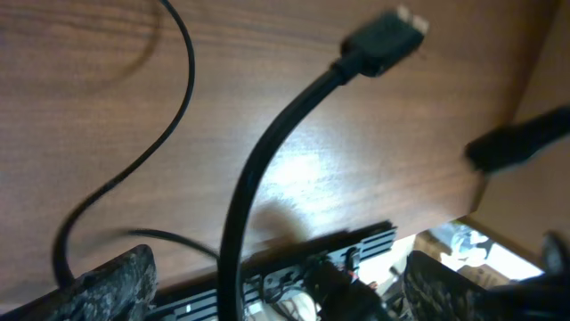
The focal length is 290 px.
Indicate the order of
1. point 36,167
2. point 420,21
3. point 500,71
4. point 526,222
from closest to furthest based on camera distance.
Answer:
point 36,167, point 420,21, point 500,71, point 526,222

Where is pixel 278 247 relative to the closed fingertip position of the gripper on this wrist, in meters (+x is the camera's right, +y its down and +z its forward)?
(-0.011, 0.106, 0.374)

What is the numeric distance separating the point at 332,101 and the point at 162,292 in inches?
13.98

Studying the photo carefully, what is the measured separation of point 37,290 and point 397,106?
21.17 inches

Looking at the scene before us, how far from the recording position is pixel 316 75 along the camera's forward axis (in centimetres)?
38.0

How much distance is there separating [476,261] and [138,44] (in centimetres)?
299.0

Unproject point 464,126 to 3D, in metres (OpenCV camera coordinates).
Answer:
(0.372, -0.072, 0.597)

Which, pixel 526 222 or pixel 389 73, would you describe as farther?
pixel 526 222

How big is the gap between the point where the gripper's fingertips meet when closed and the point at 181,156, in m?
0.27

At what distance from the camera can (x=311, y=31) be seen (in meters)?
0.35

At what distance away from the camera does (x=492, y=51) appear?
54.6cm

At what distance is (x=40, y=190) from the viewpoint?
279 mm

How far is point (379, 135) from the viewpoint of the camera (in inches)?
19.03

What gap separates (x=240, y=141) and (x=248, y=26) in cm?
13.3

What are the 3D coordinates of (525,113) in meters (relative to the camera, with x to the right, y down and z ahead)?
(0.561, -0.110, 0.668)

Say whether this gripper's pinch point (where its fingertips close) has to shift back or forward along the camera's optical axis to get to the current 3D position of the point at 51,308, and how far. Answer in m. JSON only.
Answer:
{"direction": "back", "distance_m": 0.038}

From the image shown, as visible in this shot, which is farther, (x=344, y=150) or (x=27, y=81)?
(x=344, y=150)

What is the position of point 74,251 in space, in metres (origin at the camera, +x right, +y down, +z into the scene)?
(-0.234, 0.101, 0.317)

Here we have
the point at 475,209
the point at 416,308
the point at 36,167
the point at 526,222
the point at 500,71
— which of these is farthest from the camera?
the point at 475,209

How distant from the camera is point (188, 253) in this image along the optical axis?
0.39 meters

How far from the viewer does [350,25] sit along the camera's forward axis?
0.38 meters

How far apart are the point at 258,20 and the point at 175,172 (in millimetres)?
197

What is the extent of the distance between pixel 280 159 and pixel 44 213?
269 mm

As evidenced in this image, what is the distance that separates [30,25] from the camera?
0.765 feet

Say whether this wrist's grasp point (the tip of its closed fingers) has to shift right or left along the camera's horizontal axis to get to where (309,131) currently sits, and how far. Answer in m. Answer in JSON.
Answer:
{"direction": "right", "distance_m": 0.034}

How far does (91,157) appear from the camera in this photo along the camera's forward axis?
290mm

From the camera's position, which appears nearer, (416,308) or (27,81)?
(416,308)
